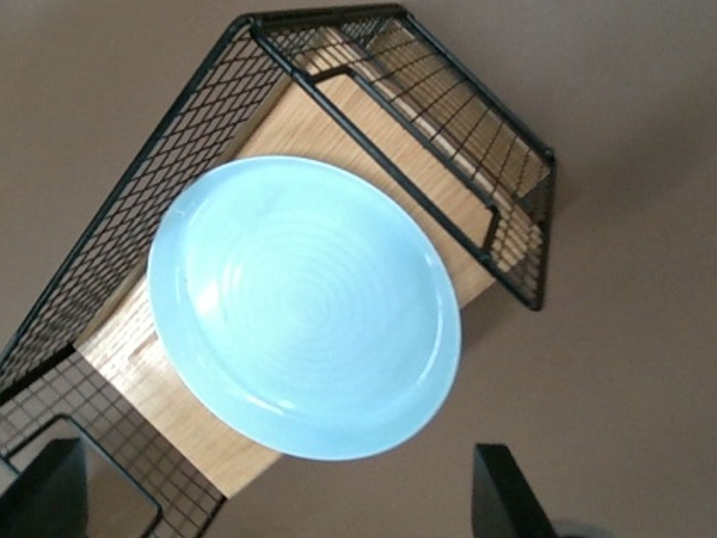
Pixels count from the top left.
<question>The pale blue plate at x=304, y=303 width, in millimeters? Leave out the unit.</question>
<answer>165</answer>
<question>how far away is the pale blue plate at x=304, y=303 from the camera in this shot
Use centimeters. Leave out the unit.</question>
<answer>33.3</answer>
